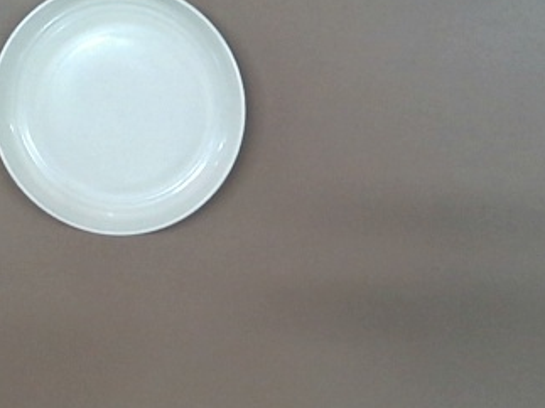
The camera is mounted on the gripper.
### distance from camera to point column 161, row 218 in millimeters? Reply in plain English.
The camera is 527mm from point column 161, row 218.

### Work out how far point column 250, row 324 is from point column 306, row 162. Report lengths in millimeters. Reply in plain English.
It comes to 150mm.

### Find the distance between point column 17, row 220 and the camera. Report lengths in millimeters. Reply in plain English.
I'd estimate 532mm.

### Please compute the straight-line distance between point column 17, row 220 and point column 156, row 167. Report lengths in millimeters. Reply in plain English.
Close to 127mm.

### the depth at point column 530, row 194 in millimeters? Reply in plain English.
About 577mm from the camera.

